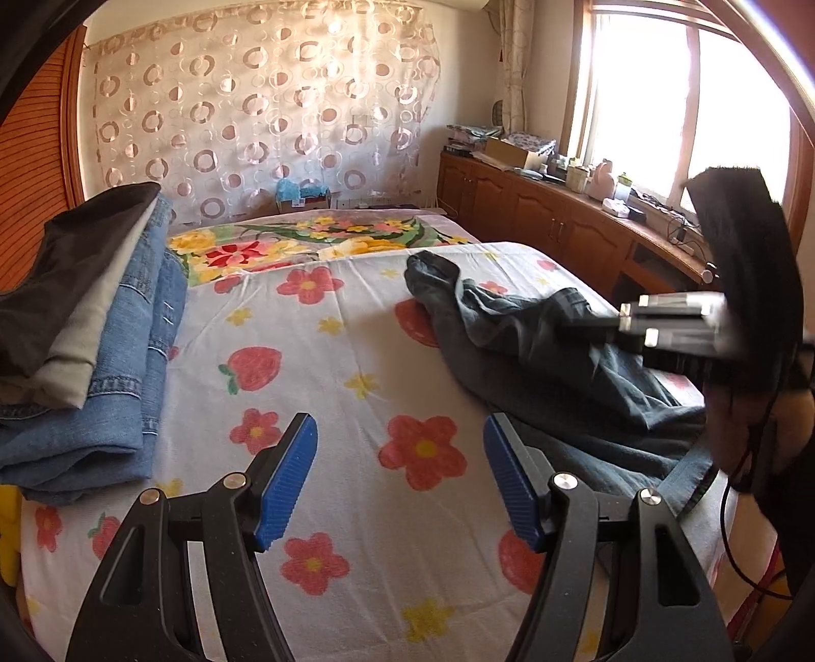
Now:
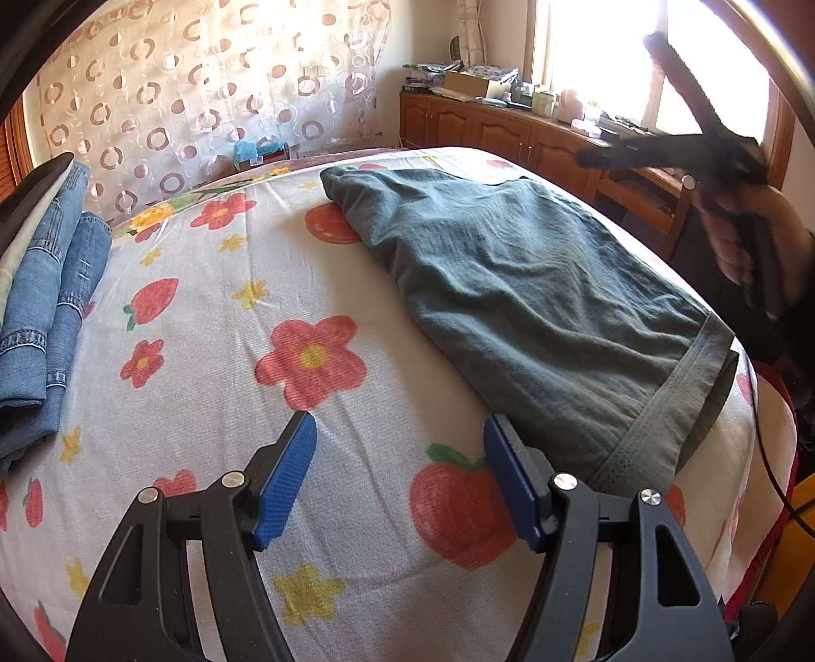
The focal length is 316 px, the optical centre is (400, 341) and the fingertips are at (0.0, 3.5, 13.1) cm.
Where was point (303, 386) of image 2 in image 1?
[421, 472]
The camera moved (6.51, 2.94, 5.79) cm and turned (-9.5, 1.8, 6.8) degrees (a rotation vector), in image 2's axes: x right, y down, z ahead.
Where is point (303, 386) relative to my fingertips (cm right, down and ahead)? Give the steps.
In image 1: (421, 472)
Lens distortion: small
Corrected for the turn = (421, 472) rotated by (9.5, -1.8, -6.8) degrees = (422, 411)
Shift in x = 422 - 303 = 119 px
Pixels from centre = 422 - 400 = 22 px
Depth = (focal length * move right - pixels from centre * move ahead) / shift = (316 * 6.51 - 22 * 5.79) / 119 = (2057.16 - 127.38) / 119 = 1929.78 / 119 = 16.2 cm
Right of the camera ~ -5.2 cm
Down from the camera ~ 2.4 cm
From the fingertips = (right, down, depth) - fingertips = (-5.2, 2.4, 16.2) - (0.0, 3.5, 13.1) = (-5.2, -1.1, 3.1) cm
Between the fingers? no
